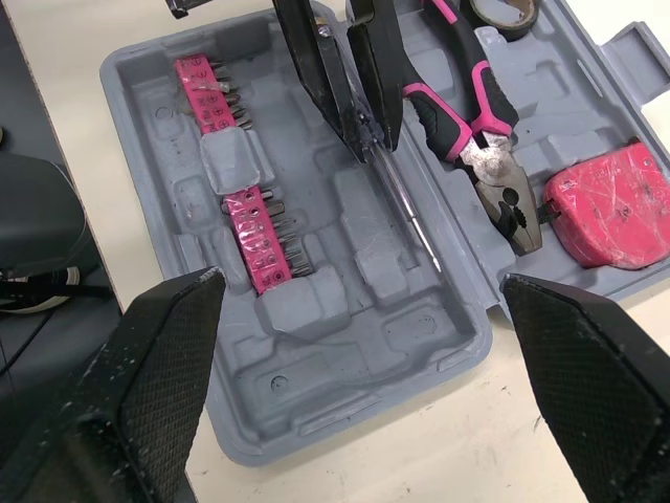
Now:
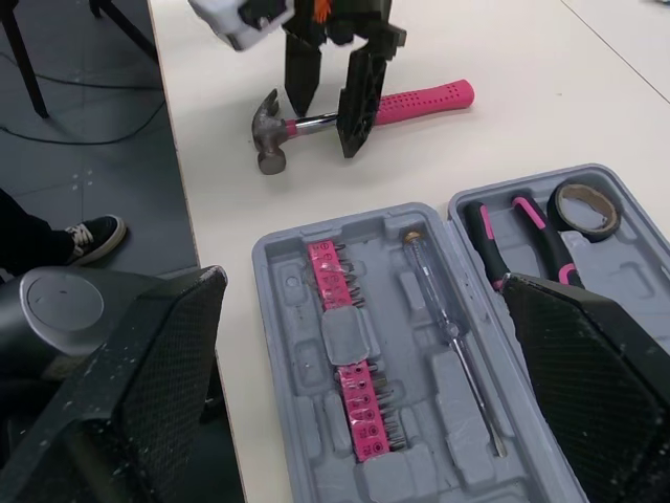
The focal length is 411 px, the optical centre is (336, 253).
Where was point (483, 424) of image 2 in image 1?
[393, 238]
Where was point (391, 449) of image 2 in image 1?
[293, 275]
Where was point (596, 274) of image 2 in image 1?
[511, 73]
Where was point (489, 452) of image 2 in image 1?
[401, 265]
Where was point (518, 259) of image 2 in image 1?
[429, 67]
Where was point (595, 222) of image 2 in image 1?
[511, 18]
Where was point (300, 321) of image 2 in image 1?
[177, 154]
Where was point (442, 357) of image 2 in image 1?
[346, 174]
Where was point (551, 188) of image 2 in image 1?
out of view
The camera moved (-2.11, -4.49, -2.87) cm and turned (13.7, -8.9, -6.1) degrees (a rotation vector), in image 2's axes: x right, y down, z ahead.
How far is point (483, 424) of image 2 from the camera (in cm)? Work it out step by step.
Match in image 1: (393, 238)
Lens distortion: small
With the camera's turn undone = (393, 238) rotated by (-13.7, 8.9, 6.1) degrees = (458, 349)
Parallax in y = 349 − 424 = -75 px
Pixels from centre = 349 − 253 = 96 px
Depth = (focal length × move down − pixels from centre × move ahead) / parallax = (411 × (-4.49) − 96 × (-2.87)) / (-75) = (-1845.39 − (-275.52)) / (-75) = -1569.87 / (-75) = 20.9 cm
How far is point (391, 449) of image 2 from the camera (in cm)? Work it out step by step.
Match in image 1: (293, 275)
Lens distortion: small
With the camera's turn undone = (293, 275) rotated by (-13.7, 8.9, 6.1) degrees = (349, 375)
Parallax in y = 375 − 449 = -74 px
Pixels from centre = 375 − 253 = 122 px
Depth = (focal length × move down − pixels from centre × move ahead) / parallax = (411 × (-4.49) − 122 × (-2.87)) / (-74) = (-1845.39 − (-350.14)) / (-74) = -1495.25 / (-74) = 20.2 cm
